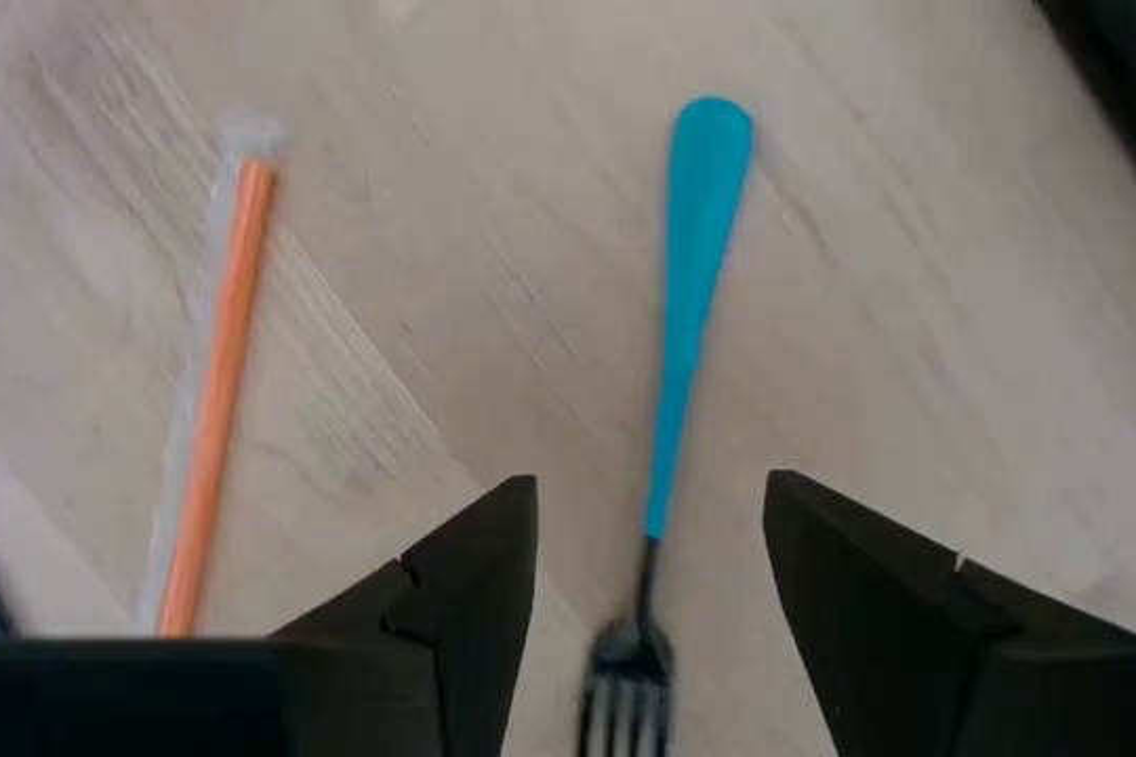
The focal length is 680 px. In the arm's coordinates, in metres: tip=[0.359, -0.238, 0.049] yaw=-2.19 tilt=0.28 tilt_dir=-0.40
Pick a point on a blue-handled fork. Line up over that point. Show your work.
Blue-handled fork: pixel (676, 430)
Spot straight below the gripper: (642, 446)
Offset right in the picture: about 0.007 m
Offset up in the picture: about 0.004 m
Picture right, in the arm's axes = (cos(yaw), sin(yaw)) = (cos(-2.19), sin(-2.19)) = (-0.580, -0.814)
Picture up, in the arm's axes = (-sin(yaw), cos(yaw)) = (0.814, -0.580)
Move = offset right * picture right + offset up * picture up = 0.007 * (-0.580, -0.814) + 0.004 * (0.814, -0.580) = (-0.001, -0.008) m
Target = tip + move = (0.359, -0.238) + (-0.001, -0.008) = (0.358, -0.246) m
Length of the move = sqrt((-0.001)^2 + (-0.008)^2) = 0.008 m
Lined up already (within 0.02 m)? 0.008 < 0.02, so yes
